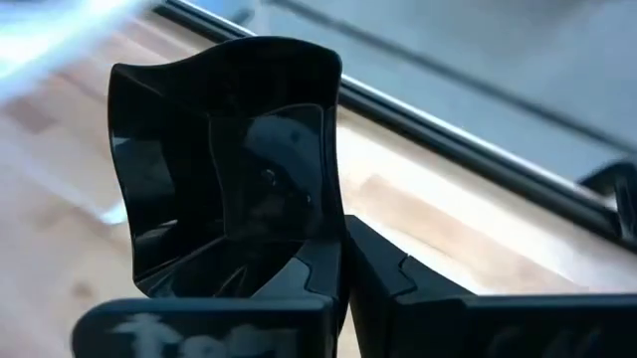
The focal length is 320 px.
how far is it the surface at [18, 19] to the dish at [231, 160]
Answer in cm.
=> Around 16.4 cm, point to point.
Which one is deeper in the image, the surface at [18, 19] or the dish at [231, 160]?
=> It would be the surface at [18, 19].
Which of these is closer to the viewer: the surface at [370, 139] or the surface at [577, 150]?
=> Pretty sure it's the surface at [370, 139].
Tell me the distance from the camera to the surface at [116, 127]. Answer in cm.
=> I'd estimate 11.2 cm.
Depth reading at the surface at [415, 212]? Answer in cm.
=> It's 28.7 cm away.
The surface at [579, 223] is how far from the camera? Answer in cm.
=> Looks like 27.9 cm.
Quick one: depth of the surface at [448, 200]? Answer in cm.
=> Depth: 29.3 cm.
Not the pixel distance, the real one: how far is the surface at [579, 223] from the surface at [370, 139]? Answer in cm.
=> 19.7 cm or so.
